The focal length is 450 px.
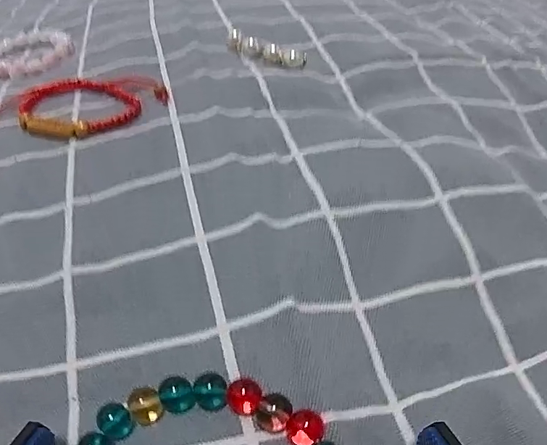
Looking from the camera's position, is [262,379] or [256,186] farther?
[256,186]

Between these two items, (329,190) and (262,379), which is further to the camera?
(329,190)

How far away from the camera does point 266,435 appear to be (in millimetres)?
108

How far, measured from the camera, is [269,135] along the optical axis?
0.647 ft

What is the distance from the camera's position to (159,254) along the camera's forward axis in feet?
0.497

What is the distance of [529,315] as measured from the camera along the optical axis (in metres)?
0.138

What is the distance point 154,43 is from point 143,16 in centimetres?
6.0

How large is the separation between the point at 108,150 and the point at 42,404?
11.7 cm

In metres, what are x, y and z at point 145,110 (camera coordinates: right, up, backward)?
(-0.061, 0.057, -0.209)

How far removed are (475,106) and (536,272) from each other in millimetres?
113

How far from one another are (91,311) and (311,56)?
0.625ft

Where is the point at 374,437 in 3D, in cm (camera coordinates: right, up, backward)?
(2.9, -5.7, -11.0)

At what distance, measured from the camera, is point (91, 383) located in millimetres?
118

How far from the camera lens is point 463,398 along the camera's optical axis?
0.118m

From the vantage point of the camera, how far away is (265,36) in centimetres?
26.7

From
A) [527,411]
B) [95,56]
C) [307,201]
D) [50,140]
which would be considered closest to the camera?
[527,411]

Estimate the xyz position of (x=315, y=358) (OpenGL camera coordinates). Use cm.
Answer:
(1.3, -3.9, -12.6)

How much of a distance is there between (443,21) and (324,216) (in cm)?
23.8

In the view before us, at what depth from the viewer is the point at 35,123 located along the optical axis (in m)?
0.199

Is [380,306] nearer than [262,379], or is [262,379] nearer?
[262,379]

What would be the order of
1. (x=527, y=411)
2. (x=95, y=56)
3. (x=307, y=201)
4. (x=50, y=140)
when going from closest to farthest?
(x=527, y=411)
(x=307, y=201)
(x=50, y=140)
(x=95, y=56)

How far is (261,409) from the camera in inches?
4.34

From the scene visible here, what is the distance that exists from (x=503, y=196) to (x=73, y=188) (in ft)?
0.600
